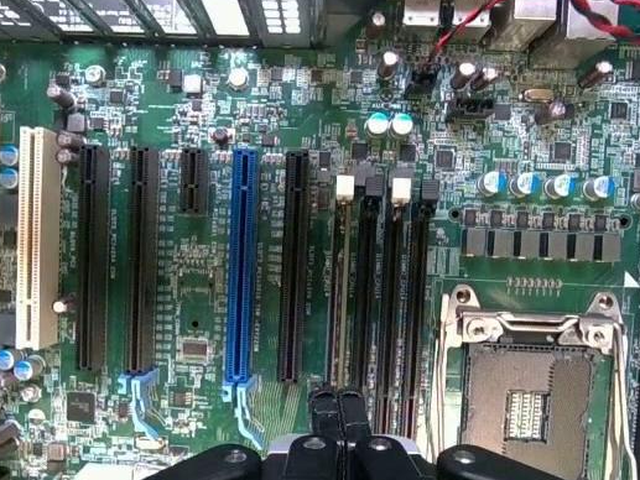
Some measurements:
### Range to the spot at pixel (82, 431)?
19.4 centimetres.

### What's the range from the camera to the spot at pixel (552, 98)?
19.6 centimetres.

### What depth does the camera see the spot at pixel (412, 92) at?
19.3 centimetres.

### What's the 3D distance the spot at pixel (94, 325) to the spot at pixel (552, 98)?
20.1 centimetres.

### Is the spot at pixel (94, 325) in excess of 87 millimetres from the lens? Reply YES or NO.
YES.

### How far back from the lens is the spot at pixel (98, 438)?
19.4 centimetres.

